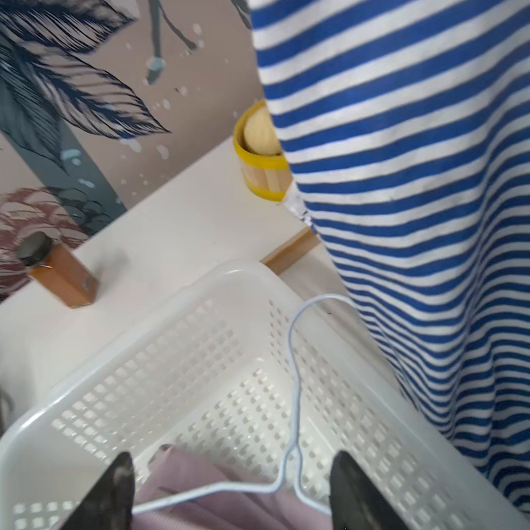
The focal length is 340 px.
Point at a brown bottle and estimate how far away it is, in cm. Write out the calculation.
Pixel: (57, 274)
Edge pixels: (44, 287), (71, 253)
Apparent span = √((71 − 44)² + (287 − 253)²) = 43 px
Real span ≈ 5.3 cm
Distance = focal length × real span / apparent span = 340 × 5.3 / 43 = 41.9 cm
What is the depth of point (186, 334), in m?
0.304
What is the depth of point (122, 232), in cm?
55.6
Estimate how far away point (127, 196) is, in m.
0.644
